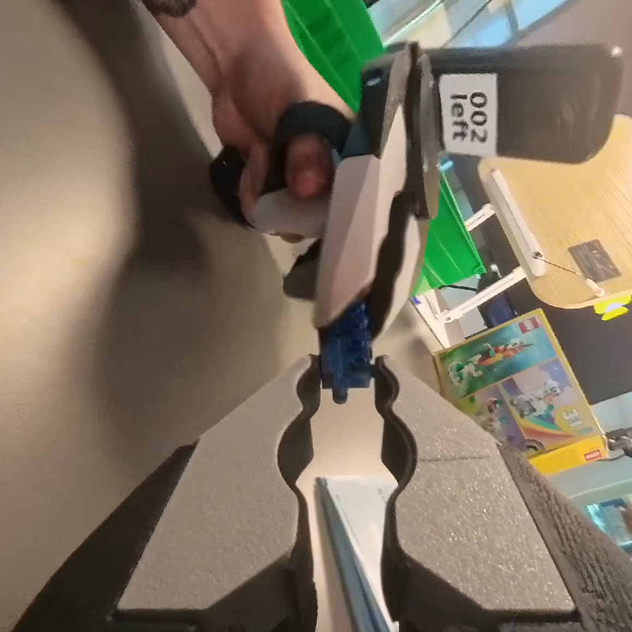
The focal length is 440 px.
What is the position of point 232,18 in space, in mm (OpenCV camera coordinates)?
(-38, -136, 246)

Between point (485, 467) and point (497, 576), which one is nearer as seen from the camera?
point (497, 576)

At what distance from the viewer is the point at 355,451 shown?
26.1 centimetres

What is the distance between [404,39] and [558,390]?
2.721 m

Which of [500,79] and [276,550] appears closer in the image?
[276,550]

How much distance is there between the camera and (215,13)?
24.9 cm

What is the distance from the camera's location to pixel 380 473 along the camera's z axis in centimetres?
27.4

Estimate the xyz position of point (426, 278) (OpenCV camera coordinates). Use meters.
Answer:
(0.134, -0.038, 0.540)

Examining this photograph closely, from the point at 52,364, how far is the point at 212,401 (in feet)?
0.197

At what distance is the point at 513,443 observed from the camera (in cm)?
42.3

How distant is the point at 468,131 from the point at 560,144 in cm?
4.7

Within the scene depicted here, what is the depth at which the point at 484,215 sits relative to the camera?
2.397 feet

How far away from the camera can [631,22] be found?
4.305 feet

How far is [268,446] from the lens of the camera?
0.093 metres

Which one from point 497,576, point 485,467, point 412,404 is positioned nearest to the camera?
point 497,576

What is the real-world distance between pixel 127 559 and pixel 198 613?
0.055ft

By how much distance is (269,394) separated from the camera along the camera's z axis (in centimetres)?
11.2

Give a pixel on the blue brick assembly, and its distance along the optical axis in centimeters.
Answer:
[344, 357], 14.5 centimeters
